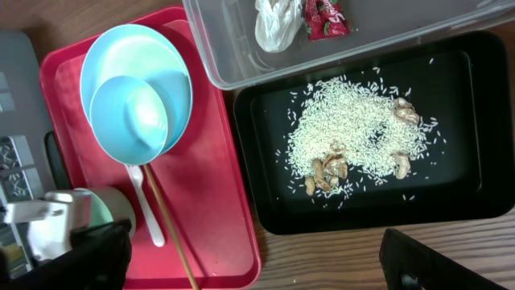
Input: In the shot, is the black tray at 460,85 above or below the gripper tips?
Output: above
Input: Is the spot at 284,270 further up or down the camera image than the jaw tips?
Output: down
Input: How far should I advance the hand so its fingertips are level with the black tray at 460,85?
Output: approx. 21.1 cm
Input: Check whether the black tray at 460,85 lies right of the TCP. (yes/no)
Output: yes
